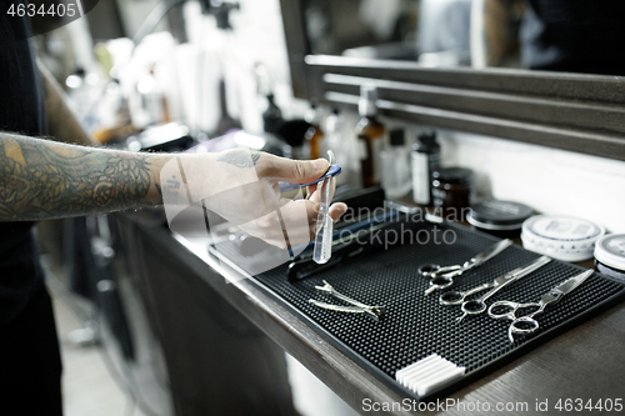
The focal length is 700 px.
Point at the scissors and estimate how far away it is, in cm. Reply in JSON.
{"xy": [493, 290], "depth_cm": 83.1}
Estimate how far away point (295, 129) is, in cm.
130.1
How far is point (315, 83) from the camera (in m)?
1.401
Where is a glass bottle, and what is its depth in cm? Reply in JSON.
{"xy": [424, 166], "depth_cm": 109.7}
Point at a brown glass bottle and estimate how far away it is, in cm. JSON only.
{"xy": [369, 136], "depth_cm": 119.9}
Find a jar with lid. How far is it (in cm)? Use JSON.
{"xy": [453, 191], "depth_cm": 105.0}
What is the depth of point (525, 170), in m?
1.050
